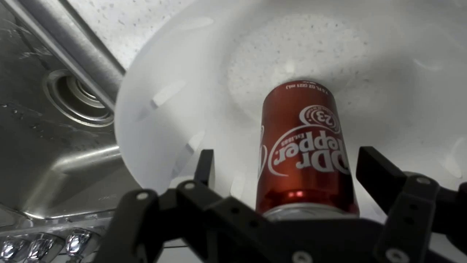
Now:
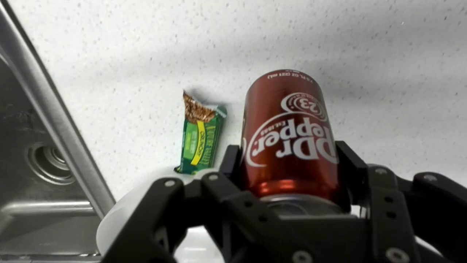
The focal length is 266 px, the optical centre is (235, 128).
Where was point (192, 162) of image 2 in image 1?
out of view
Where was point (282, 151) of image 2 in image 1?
moved
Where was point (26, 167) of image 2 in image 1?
[56, 112]
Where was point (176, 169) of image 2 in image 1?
out of view
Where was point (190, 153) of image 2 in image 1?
out of view
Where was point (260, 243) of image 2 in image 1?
on the gripper
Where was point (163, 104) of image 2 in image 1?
out of view
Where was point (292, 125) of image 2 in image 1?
moved
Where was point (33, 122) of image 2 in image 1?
[30, 40]
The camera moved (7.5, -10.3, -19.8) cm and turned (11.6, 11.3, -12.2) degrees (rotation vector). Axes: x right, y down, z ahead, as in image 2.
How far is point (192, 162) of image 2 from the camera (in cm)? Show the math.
Same point in image 1: out of view, so can't triangulate
Depth ≈ 34.0 cm
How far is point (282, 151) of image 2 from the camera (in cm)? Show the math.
Same point in image 1: it moved, so can't triangulate
Depth ≈ 13.3 cm
